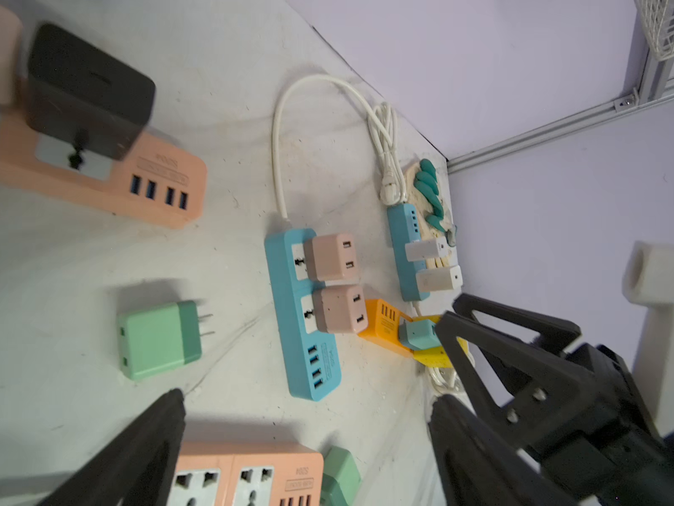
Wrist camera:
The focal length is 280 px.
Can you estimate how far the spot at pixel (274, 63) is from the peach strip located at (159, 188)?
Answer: 23.4 cm.
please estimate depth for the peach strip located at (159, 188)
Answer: 18.5 cm.
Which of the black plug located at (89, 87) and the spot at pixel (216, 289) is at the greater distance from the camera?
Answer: The spot at pixel (216, 289).
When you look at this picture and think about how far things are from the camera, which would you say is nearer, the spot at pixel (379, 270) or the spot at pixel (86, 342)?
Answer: The spot at pixel (86, 342).
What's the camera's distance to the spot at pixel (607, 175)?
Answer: 67.3 cm.
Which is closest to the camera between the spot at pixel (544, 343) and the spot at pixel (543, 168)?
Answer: The spot at pixel (544, 343).
